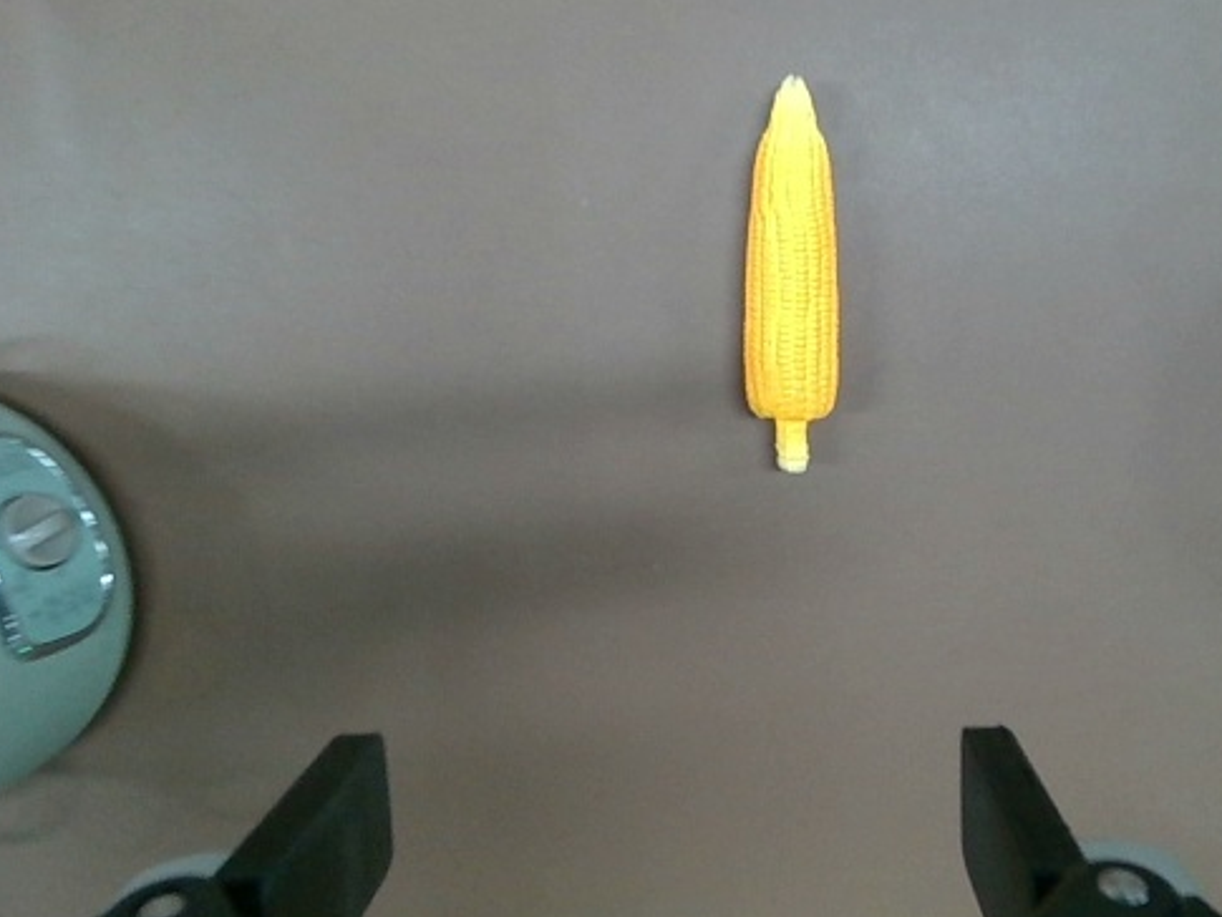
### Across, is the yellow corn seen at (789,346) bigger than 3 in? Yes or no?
No

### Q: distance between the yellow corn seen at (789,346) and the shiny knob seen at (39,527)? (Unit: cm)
Approximately 40.2 cm.

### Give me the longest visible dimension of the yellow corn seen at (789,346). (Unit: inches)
8.2 in or so.

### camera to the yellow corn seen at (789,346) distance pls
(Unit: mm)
Approximately 504 mm.

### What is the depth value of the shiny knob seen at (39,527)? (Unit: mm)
It's roughly 502 mm from the lens.

